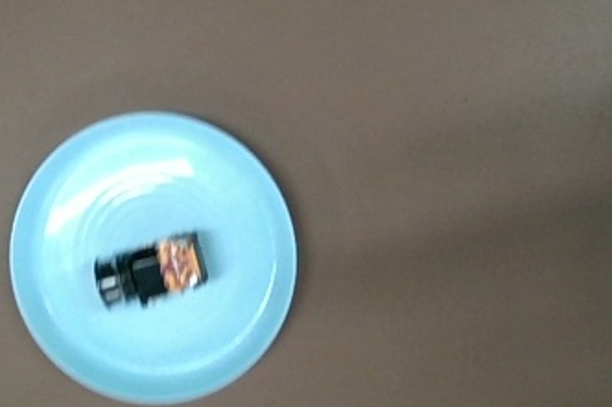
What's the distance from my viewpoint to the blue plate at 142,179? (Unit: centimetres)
46.8 centimetres
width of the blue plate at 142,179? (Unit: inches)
7.3 inches
